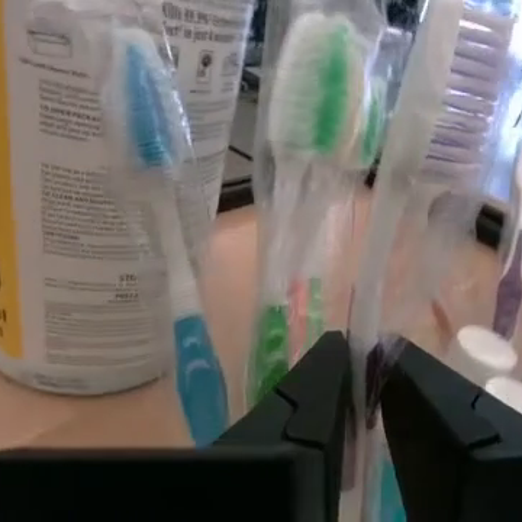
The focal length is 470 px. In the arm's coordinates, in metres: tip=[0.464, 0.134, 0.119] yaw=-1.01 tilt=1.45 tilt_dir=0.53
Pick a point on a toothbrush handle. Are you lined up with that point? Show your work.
Toothbrush handle: at (509, 295)
Where the gripper would land if it went straight down: (358, 347)
Gap right in the image ≈ 0.090 m
Gap up in the image ≈ 0.103 m
Image right, in the arm's axes = (cos(yaw), sin(yaw)) = (cos(-1.01), sin(-1.01)) = (0.532, -0.847)
Image up, in the arm's axes = (-sin(yaw), cos(yaw)) = (0.847, 0.532)
Move = gap right · image right + gap up · image up = 0.090 · (0.532, -0.847) + 0.103 · (0.847, 0.532) = (0.135, -0.021) m
Goal = tip + move = (0.464, 0.134) + (0.135, -0.021) = (0.599, 0.113) m
Length of the move = √(0.135² + (-0.021)²) = 0.137 m
Lined up (within 0.02 m)? 0.137 ≥ 0.02, so no
